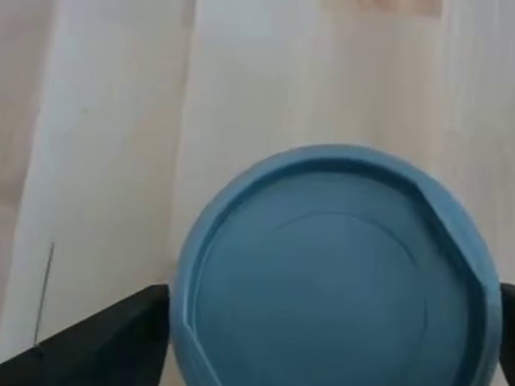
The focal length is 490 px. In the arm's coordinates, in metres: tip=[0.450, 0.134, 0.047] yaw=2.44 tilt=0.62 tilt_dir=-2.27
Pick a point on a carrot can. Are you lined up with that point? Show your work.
Carrot can: pixel (334, 354)
Going straight down, the gripper lands at: (342, 313)
Offset right in the image ~ -0.003 m
Offset up in the image ~ -0.009 m
Image right, in the arm's axes = (cos(yaw), sin(yaw)) = (cos(2.44), sin(2.44)) = (-0.764, 0.645)
Image up, in the arm's axes = (-sin(yaw), cos(yaw)) = (-0.645, -0.764)
Move = offset right * image right + offset up * image up = -0.003 * (-0.764, 0.645) + (-0.009) * (-0.645, -0.764) = (0.008, 0.005) m
Goal = tip + move = (0.450, 0.134) + (0.008, 0.005) = (0.458, 0.139) m
Distance to move = sqrt(0.008**2 + 0.005**2) = 0.009 m
Lined up (within 0.02 m)? 0.009 < 0.02, so yes
